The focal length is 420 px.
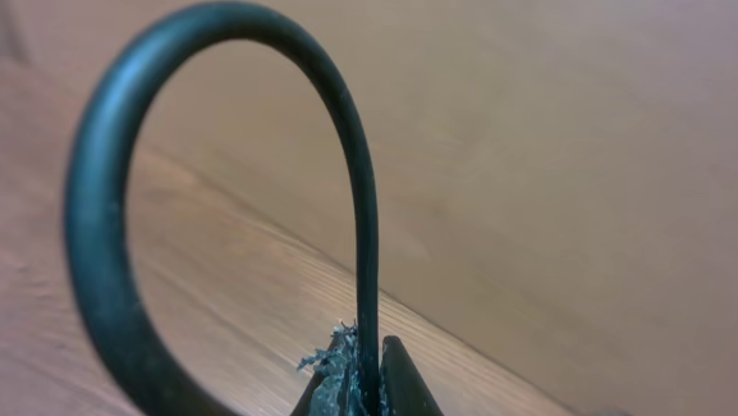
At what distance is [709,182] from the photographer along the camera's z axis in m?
0.32

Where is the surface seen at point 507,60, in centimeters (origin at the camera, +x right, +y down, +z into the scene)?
(12.0, -12.8, 35.4)

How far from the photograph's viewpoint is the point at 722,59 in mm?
279

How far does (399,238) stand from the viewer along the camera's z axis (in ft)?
1.77

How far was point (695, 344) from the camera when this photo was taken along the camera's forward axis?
0.40m

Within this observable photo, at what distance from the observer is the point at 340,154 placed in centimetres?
51.2

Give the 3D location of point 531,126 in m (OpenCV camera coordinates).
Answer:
(0.149, -0.075, 0.374)

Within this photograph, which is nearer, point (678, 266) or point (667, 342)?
point (678, 266)

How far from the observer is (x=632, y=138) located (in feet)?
1.10

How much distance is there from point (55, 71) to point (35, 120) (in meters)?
0.12

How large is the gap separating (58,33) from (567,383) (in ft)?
3.09

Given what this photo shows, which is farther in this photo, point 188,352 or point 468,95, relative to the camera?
point 188,352

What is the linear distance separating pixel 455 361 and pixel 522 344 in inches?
3.53

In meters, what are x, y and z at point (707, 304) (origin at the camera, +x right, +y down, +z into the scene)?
(0.315, 0.089, 0.376)

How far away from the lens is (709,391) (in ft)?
1.39

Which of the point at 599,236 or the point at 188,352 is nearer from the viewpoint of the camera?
the point at 599,236

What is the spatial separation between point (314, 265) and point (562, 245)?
0.34 metres

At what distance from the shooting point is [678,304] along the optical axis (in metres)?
0.39

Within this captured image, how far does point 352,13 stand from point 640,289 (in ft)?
1.29

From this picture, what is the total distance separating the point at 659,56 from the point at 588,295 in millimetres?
248

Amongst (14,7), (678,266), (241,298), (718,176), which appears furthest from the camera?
(14,7)

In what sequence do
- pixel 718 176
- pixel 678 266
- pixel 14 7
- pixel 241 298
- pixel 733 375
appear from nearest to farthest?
pixel 718 176
pixel 678 266
pixel 733 375
pixel 241 298
pixel 14 7

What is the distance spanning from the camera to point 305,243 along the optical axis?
25.31 inches
